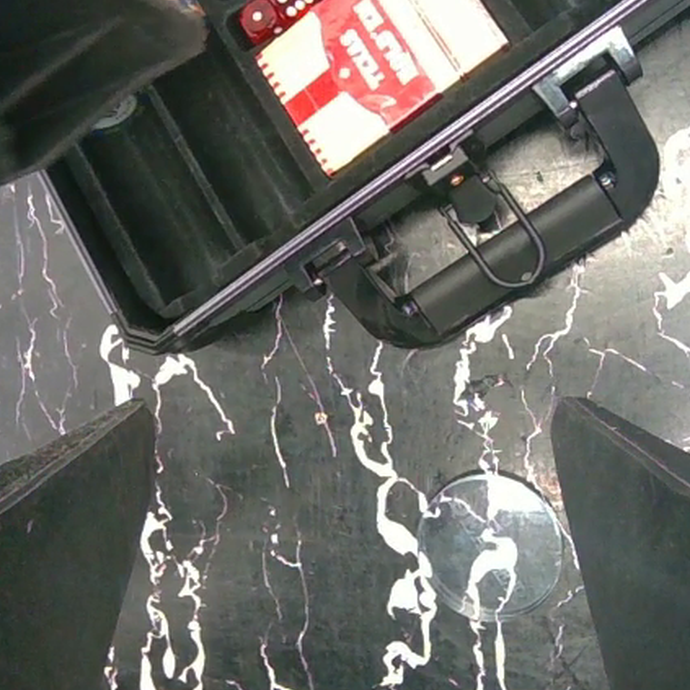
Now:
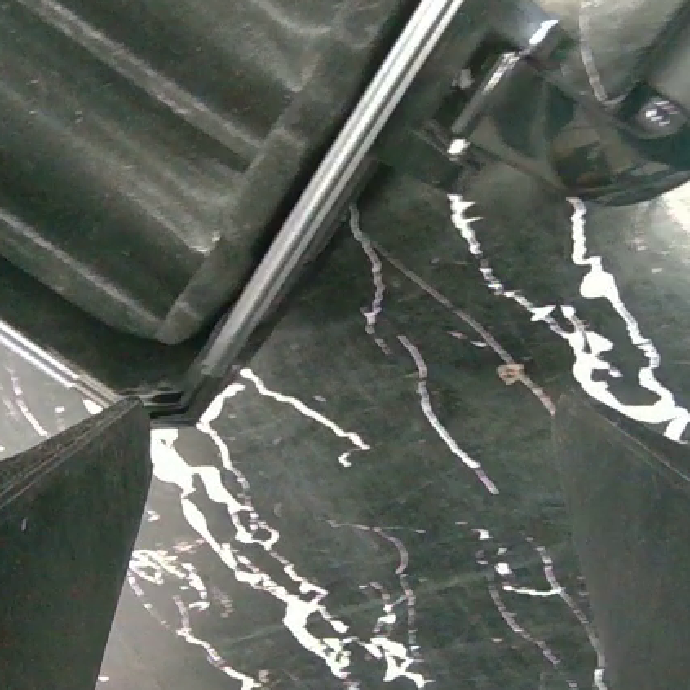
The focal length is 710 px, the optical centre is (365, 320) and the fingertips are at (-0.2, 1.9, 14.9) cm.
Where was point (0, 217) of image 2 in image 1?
[120, 230]
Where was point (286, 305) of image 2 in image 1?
[226, 333]
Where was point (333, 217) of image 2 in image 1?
[260, 294]
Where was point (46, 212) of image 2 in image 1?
[141, 235]
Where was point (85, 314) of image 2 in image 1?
[133, 288]
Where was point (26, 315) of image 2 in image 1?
[109, 278]
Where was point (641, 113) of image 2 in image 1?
[403, 305]
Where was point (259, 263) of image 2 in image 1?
[216, 294]
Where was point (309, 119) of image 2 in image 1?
[266, 245]
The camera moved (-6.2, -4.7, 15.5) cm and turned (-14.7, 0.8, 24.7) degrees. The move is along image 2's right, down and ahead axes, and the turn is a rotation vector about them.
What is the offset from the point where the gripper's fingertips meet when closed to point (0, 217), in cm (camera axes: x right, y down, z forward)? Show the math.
In image 1: (120, 230)
Lens distortion: small
With the camera's turn undone = (120, 230) rotated by (14.7, -0.8, -24.7) degrees = (41, 162)
Parallax in y = 162 − 217 = -55 px
Pixels from centre = 162 − 320 = -158 px
Depth = (focal length × move down − pixels from centre × move ahead) ÷ parallax = (710 × (-4.7) − (-158) × 15.5) ÷ (-55) = (-3337 − (-2449)) ÷ (-55) = -888 ÷ (-55) = 16.1 cm
Right of the camera = (x − centre x) × depth ÷ focal length = (0 − 365) × 16.1 ÷ 710 = -8.3 cm
Down from the camera = (y − centre y) × depth ÷ focal length = (217 − 320) × 16.1 ÷ 710 = -2.3 cm
Offset = (right, down, depth) − fingertips = (-8.3, -2.3, 16.1) − (-0.2, 1.9, 14.9) = (-8.1, -4.2, 1.2) cm
Between the fingers? no
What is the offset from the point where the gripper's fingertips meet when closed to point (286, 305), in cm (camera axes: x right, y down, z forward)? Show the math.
In image 1: (226, 333)
Lens distortion: small
With the camera's turn undone = (226, 333) rotated by (14.7, -0.8, -24.7) degrees = (193, 214)
Parallax in x = 193 − 286 = -93 px
Pixels from centre = 193 − 365 = -172 px
Depth = (focal length × move right − pixels from centre × move ahead) ÷ parallax = (710 × (-6.2) − (-172) × 15.5) ÷ (-93) = (-4402 − (-2666)) ÷ (-93) = -1736 ÷ (-93) = 18.7 cm
Right of the camera = (x − centre x) × depth ÷ focal length = (286 − 365) × 18.7 ÷ 710 = -2.1 cm
Down from the camera = (y − centre y) × depth ÷ focal length = (305 − 320) × 18.7 ÷ 710 = -0.4 cm
Offset = (right, down, depth) − fingertips = (-2.1, -0.4, 18.7) − (-0.2, 1.9, 14.9) = (-1.9, -2.3, 3.8) cm
Between the fingers? no
